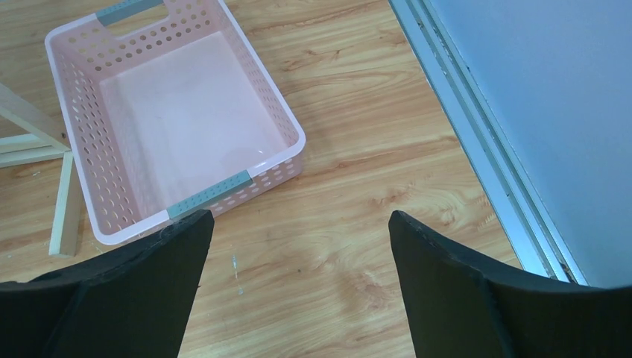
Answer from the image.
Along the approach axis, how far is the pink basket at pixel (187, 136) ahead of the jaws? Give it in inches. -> Approx. 8.7in
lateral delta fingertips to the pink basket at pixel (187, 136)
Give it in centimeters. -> Left 15.5cm
